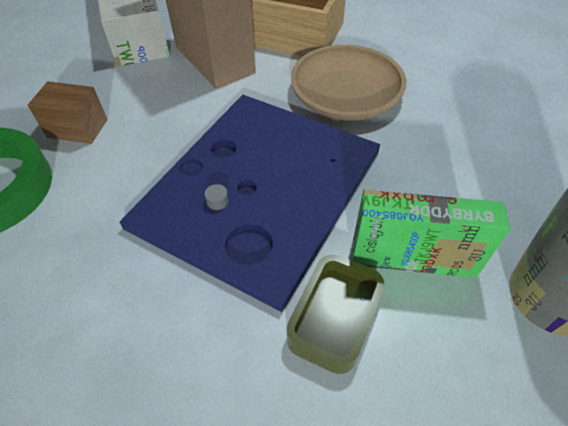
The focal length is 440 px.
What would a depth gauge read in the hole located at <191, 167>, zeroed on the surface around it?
0.4 centimeters
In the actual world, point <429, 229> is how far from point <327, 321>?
9.0 centimeters
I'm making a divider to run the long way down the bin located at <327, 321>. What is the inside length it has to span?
6.2 centimeters
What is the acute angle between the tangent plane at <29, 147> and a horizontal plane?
0 deg
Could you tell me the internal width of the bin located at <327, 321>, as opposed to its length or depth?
3.8 centimeters
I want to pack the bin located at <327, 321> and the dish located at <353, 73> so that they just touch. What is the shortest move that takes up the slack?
14.8 centimeters
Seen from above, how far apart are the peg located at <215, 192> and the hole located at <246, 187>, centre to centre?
2.7 centimeters
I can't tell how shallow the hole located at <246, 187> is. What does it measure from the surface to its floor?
0.6 centimeters
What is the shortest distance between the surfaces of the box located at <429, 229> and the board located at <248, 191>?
1.8 centimeters
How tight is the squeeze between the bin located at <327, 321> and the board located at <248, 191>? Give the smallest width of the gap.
0.8 centimeters
